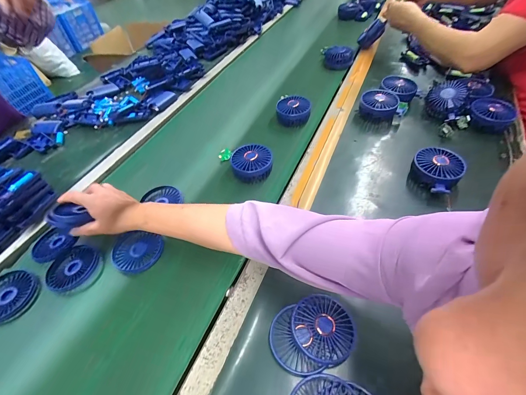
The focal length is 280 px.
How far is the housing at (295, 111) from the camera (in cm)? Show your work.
Edge pixels: (275, 111), (310, 111)
Actual size ≈ 8.9 cm
Size in pixels = 310 - 275 = 35 px
Depth = focal length × actual size / size in pixels = 280 × 8.9 / 35 = 71.2 cm
